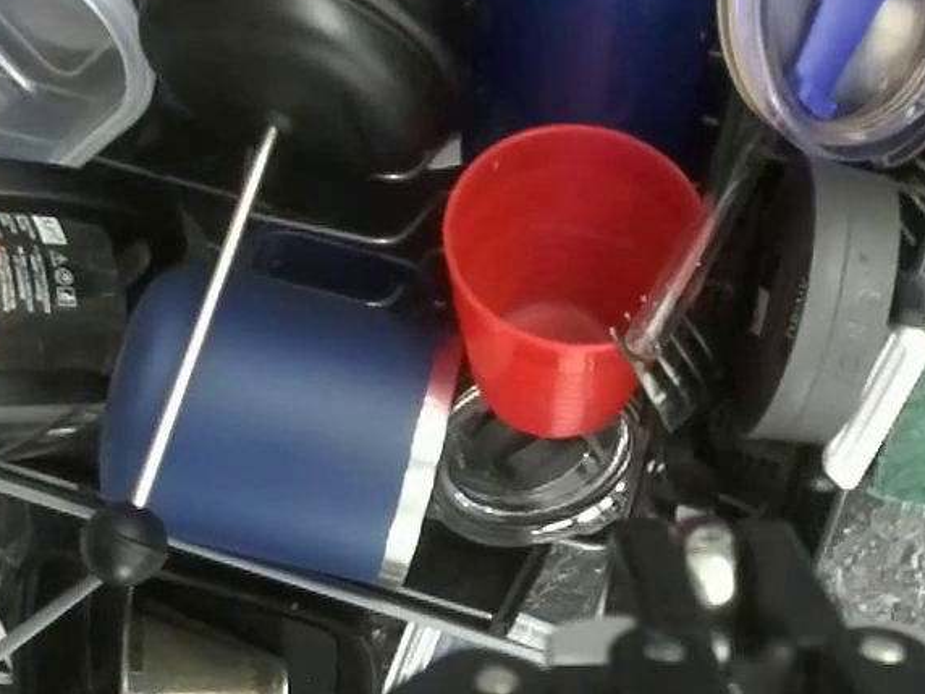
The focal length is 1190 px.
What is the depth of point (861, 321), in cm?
30.3
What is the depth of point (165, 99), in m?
0.426
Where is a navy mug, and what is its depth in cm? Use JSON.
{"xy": [295, 482], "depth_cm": 37.0}
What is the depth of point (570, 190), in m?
0.381
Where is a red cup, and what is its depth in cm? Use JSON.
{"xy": [574, 204], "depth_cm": 38.7}
